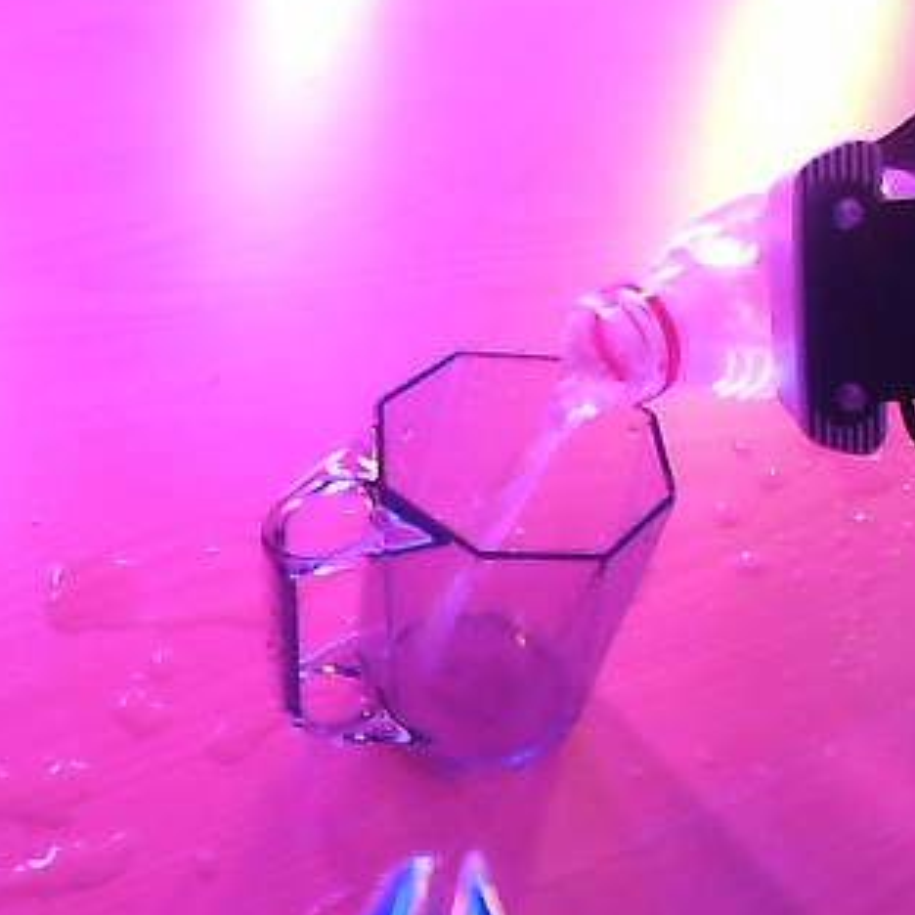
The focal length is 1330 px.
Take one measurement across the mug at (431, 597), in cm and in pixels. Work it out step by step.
True size ≈ 12.1 cm
Edge pixels: (369, 739), (540, 356)
Size in pixels = √((540 - 369)² + (739 - 356)²) = 419 px
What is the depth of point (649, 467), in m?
0.353
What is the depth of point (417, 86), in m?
0.705
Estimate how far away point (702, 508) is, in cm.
49.4
